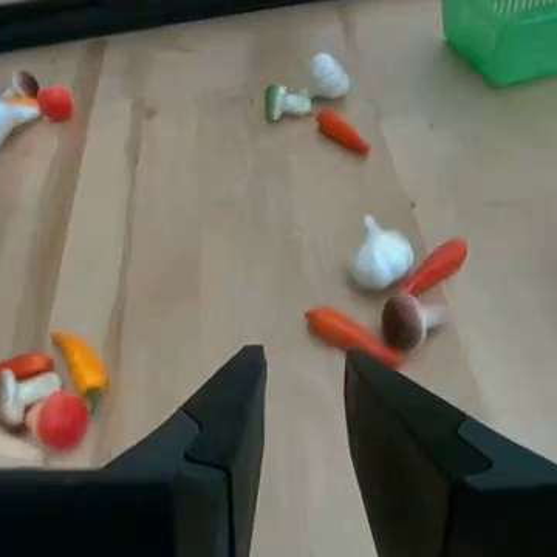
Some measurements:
The left/right gap between the gripper fingers and the green basket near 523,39 measures 17.6 cm right.
From the fingertips, the distance to the white garlic bulb near 386,256 comes to 18.0 cm.
Counting only the direction the gripper points, the orange carrot near 341,331 is ahead of the jaw tips by 14.4 cm.
The remaining forward travel before the fingers are even with the green basket is 29.6 cm.
